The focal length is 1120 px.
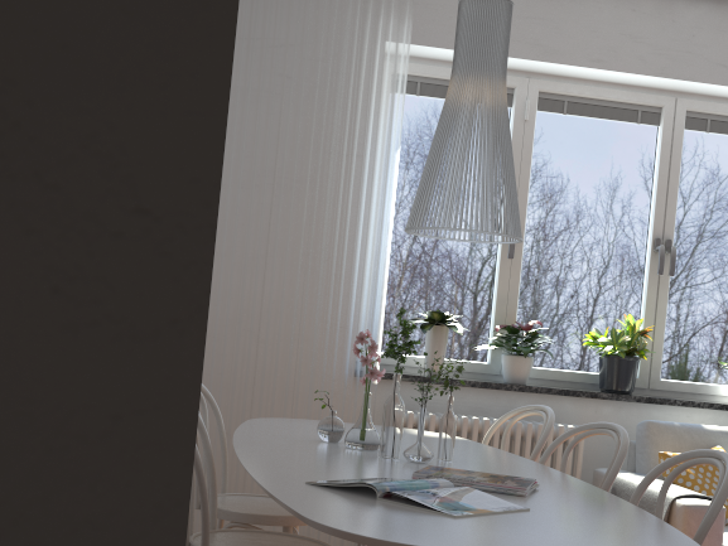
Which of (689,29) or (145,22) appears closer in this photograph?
(145,22)

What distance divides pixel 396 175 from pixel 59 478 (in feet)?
15.7

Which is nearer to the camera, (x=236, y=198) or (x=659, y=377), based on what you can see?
(x=236, y=198)

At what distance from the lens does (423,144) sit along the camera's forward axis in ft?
17.9

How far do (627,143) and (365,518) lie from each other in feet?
13.0

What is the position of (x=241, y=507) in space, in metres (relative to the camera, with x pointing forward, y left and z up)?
(3.56, 0.39, -0.75)

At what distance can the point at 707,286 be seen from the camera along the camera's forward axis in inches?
222

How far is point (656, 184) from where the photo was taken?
559cm

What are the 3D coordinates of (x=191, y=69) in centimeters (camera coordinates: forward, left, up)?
(33, 5, 6)

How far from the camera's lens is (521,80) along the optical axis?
549 centimetres

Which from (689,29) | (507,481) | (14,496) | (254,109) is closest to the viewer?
(14,496)

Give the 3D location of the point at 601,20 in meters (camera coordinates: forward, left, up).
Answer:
(5.34, -1.11, 1.18)

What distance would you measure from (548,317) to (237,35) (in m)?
2.00

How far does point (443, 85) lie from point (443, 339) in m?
1.25

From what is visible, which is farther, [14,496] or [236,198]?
[236,198]

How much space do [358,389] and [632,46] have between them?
81.7 inches

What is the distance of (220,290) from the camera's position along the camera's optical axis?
4935 mm

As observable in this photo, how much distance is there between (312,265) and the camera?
4995 millimetres

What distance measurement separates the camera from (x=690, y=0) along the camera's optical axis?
541 centimetres

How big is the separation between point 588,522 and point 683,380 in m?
3.54

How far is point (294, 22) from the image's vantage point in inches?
199

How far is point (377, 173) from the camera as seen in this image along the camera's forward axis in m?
5.07

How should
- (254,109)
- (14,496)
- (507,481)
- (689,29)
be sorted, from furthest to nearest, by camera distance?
(689,29)
(254,109)
(507,481)
(14,496)
